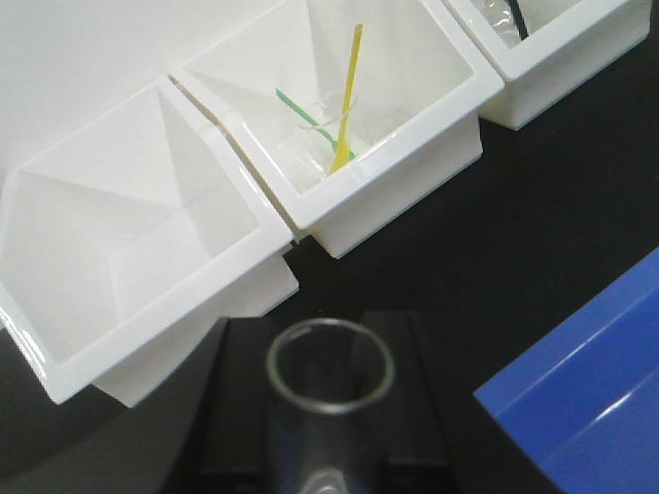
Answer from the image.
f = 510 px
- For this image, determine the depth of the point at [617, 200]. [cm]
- 28 centimetres
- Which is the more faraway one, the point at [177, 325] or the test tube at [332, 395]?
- the point at [177, 325]
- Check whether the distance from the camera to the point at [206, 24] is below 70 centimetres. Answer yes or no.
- yes
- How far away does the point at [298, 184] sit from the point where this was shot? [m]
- 0.43 metres
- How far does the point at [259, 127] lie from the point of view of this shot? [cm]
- 48 centimetres
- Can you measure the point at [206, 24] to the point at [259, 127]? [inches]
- 4 inches
